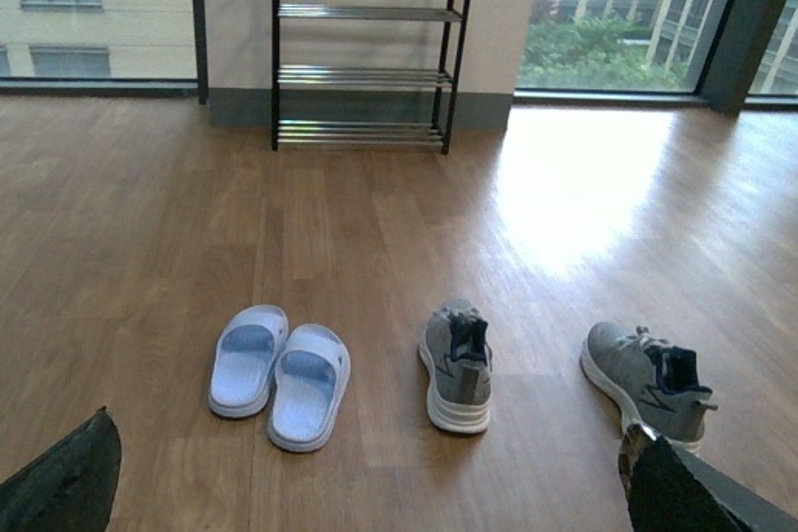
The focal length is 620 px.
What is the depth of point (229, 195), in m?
1.45
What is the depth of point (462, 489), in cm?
73.5
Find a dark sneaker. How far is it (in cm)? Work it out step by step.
Pixel: (641, 370)
Edge pixels: (581, 354), (702, 413)
Size in pixels = √((702 − 581)² + (413 − 354)²) = 135 px
Real size ≈ 18.5 cm
Depth = focal length × real size ÷ size in pixels = 620 × 18.5 ÷ 135 = 85.0 cm
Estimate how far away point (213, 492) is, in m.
0.72
